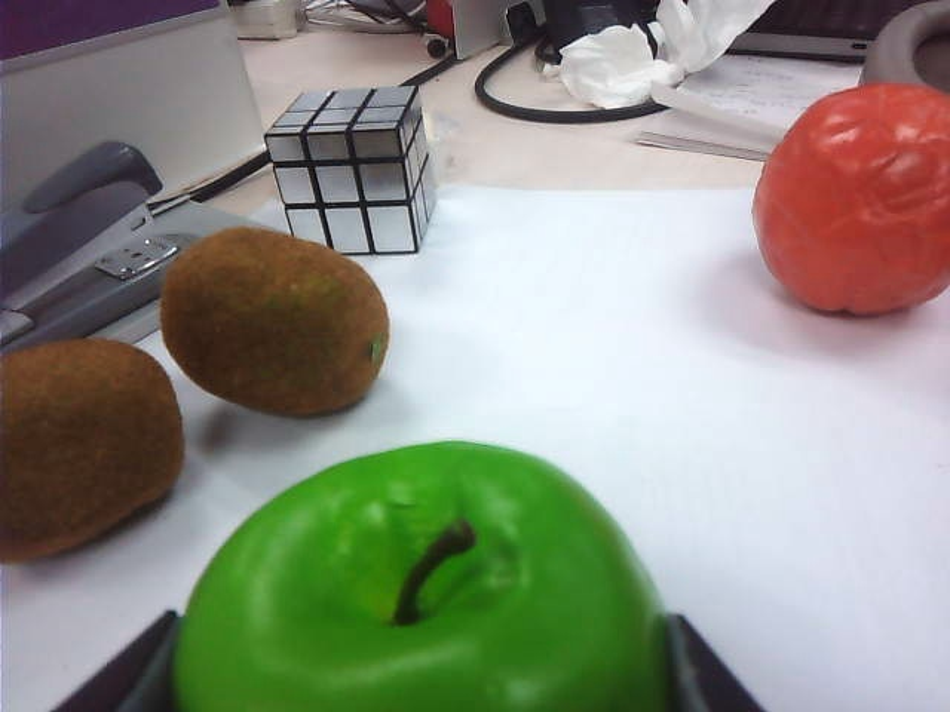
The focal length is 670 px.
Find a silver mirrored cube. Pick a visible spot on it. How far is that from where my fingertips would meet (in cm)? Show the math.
Where the fingertips would meet: at (421, 627), depth ≈ 9.5 cm
Silver mirrored cube: at (348, 149), depth ≈ 28.1 cm
Forward = object depth − fingertip depth = 28.1 − 9.5 = 18.6 cm
Right of the fingertips ≈ -4.9 cm
Down from the fingertips ≈ -12.5 cm
Total distance = √(forward² + right² + down²) = √(18.6² + (-4.9)² + (-12.5)²) = 22.9 cm
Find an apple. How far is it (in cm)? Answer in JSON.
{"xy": [437, 577], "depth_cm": 9.6}
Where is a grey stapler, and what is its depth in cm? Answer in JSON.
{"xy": [83, 252], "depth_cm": 26.4}
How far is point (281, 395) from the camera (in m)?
0.207
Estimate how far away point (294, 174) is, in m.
0.290
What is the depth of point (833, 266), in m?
0.221
